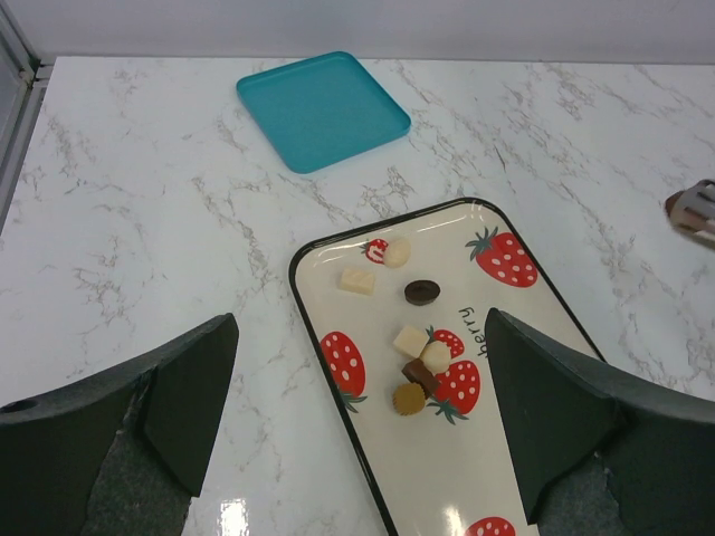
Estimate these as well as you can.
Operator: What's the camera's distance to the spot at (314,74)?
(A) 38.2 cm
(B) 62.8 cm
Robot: B
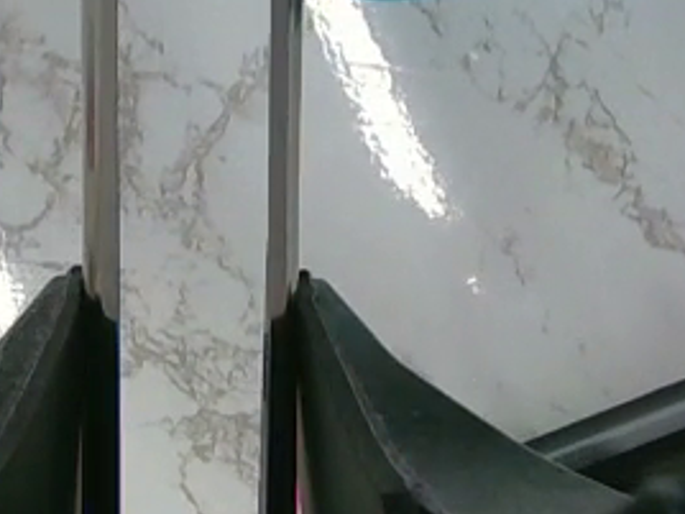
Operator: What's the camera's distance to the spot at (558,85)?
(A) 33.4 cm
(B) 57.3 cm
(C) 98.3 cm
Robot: A
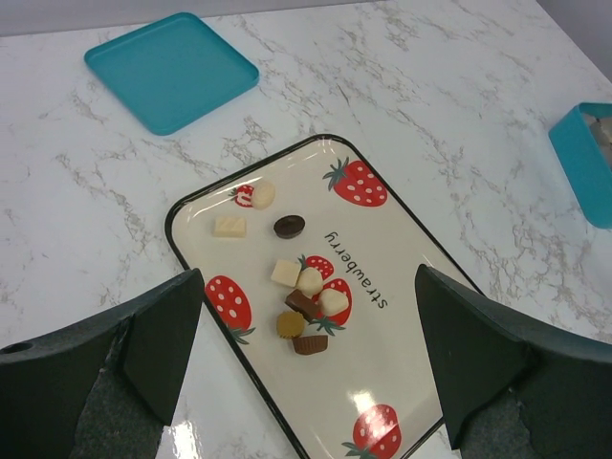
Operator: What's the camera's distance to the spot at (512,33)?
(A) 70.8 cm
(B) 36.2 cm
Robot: A
